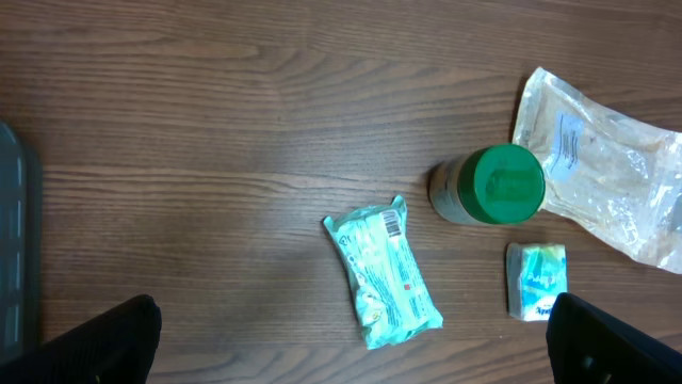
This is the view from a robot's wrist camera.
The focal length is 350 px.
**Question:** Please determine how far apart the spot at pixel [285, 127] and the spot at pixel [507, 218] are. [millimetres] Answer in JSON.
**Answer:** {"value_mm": 212}

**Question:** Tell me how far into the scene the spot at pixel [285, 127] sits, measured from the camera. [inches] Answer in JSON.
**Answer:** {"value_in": 13.0}

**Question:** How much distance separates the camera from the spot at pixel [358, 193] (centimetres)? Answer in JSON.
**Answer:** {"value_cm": 34.0}

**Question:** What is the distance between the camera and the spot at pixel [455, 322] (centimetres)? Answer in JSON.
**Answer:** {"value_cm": 34.9}

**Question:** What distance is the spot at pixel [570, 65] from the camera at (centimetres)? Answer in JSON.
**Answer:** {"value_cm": 40.0}

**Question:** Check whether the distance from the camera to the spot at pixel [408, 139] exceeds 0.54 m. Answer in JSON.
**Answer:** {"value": false}

